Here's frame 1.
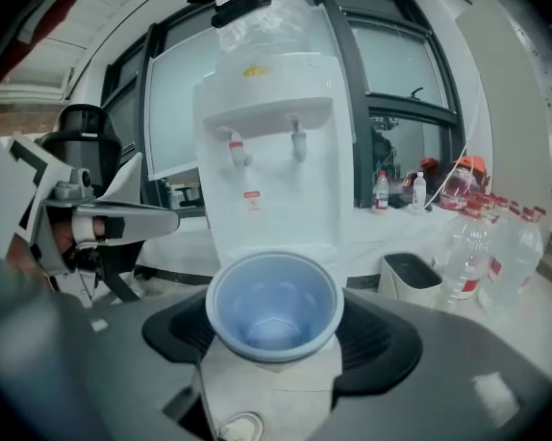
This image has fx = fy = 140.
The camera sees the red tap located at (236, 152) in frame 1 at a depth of 23.7 centimeters.
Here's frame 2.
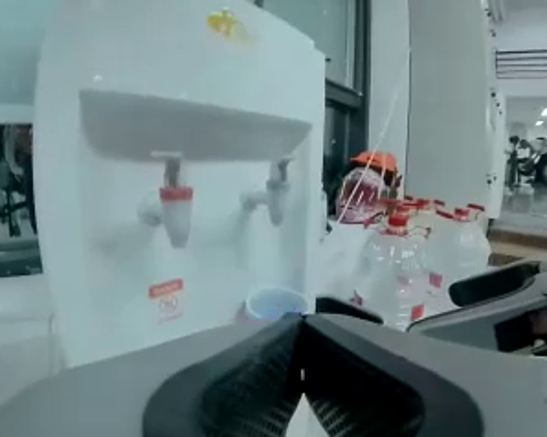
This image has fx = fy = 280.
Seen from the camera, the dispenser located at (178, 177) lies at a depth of 19.0 centimeters.
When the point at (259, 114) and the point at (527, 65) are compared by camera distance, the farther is the point at (527, 65).
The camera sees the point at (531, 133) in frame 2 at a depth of 492.0 centimeters.
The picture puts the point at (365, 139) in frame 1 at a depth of 71.4 centimeters.
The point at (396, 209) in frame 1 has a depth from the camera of 74.6 centimeters.
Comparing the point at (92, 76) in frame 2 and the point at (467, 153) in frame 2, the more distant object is the point at (467, 153) in frame 2.
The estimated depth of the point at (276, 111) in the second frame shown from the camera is 26.9 centimeters.
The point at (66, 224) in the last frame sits 16.2 centimeters from the camera.
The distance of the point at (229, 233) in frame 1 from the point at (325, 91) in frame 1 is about 34.7 centimeters.
